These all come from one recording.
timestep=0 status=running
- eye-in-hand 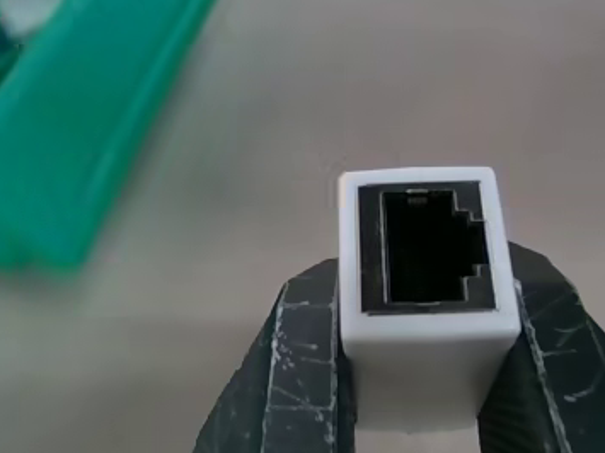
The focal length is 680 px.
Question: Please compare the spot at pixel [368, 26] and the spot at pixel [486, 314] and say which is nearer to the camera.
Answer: The spot at pixel [486, 314]

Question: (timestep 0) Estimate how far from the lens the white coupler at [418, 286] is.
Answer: 8.3 centimeters

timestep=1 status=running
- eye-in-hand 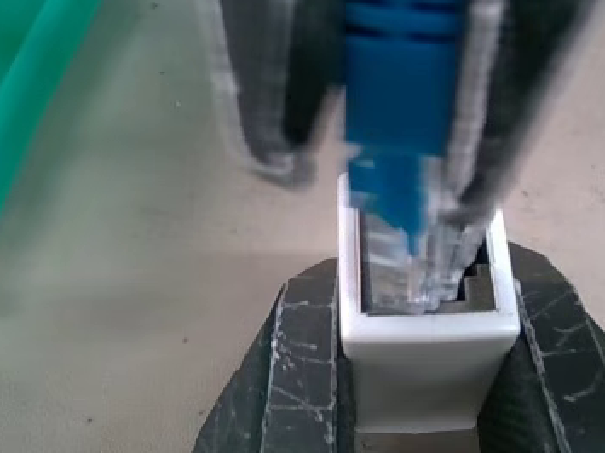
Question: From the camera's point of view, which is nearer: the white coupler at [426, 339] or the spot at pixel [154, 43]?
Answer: The white coupler at [426, 339]

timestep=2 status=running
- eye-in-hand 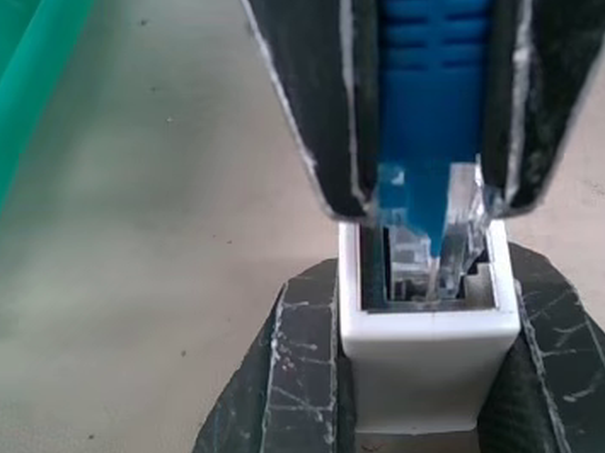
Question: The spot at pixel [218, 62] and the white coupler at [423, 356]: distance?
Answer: 8.0 centimeters

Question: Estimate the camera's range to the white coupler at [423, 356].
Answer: 7.3 centimeters

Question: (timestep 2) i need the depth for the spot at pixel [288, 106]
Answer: 5.5 centimeters

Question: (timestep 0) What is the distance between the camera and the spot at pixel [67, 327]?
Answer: 13.8 centimeters

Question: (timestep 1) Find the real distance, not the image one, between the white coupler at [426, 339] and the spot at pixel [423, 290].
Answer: 0.6 centimeters

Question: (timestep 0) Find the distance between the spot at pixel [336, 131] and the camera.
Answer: 17.0 centimeters

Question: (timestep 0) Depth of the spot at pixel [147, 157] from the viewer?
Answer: 16.9 centimeters

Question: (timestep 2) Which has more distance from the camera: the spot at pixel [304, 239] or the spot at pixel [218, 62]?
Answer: The spot at pixel [218, 62]

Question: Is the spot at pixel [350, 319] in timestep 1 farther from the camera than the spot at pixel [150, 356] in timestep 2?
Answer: No

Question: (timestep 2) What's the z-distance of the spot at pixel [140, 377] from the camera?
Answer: 9.7 centimeters

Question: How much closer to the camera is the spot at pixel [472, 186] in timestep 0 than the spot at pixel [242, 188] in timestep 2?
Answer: 3.4 centimeters

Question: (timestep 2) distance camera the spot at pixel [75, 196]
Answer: 11.6 centimeters

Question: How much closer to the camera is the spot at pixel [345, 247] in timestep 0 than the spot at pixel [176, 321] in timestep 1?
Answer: 2.4 centimeters

